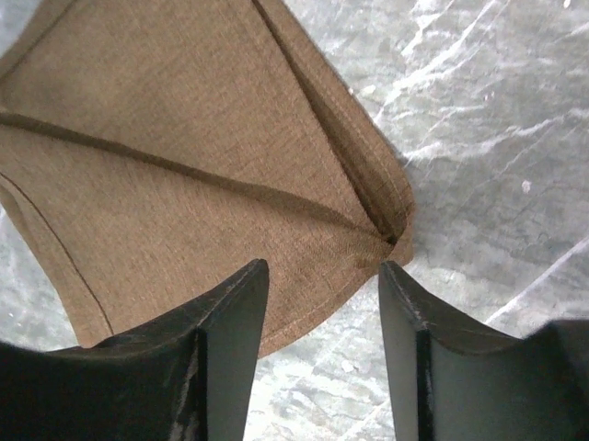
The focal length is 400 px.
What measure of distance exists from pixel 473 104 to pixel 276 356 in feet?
0.569

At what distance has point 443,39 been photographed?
171 mm

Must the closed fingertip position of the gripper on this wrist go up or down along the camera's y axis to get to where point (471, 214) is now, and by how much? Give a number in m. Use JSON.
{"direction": "up", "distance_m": 0.021}

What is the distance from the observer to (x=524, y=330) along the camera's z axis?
0.174 m

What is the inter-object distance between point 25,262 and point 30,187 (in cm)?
7.8

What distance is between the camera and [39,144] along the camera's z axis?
27.4cm

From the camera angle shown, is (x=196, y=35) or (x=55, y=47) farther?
(x=55, y=47)

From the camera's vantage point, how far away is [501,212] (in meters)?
0.171

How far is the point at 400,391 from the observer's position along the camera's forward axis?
0.095 meters

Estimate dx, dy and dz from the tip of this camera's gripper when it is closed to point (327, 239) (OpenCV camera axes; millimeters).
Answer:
(5, -9, 47)

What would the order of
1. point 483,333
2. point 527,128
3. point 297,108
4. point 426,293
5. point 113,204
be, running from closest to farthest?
point 483,333, point 426,293, point 527,128, point 297,108, point 113,204

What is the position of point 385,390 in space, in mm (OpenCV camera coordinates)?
(49, 92, 210)

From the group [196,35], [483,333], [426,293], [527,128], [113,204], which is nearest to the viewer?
[483,333]

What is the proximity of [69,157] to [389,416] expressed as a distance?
0.248 m

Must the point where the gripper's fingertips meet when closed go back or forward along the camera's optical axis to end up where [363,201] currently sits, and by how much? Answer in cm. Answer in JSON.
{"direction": "forward", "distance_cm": 4.7}

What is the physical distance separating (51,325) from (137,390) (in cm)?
32.0

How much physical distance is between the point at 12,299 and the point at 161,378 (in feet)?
1.138

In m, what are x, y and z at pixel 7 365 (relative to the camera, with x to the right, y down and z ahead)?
(-0.027, 0.014, 0.040)

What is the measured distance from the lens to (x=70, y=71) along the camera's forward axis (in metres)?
0.270

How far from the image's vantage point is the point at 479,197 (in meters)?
0.174

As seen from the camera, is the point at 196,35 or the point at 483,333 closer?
the point at 483,333

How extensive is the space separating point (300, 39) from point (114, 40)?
0.124 m

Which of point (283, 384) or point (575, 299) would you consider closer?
point (575, 299)

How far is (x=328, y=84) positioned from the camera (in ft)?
0.645

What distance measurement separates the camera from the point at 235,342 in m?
0.104

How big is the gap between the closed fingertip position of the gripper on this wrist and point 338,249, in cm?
4.7

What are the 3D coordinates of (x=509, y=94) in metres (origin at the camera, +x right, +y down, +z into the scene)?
(0.093, -0.055, 0.162)
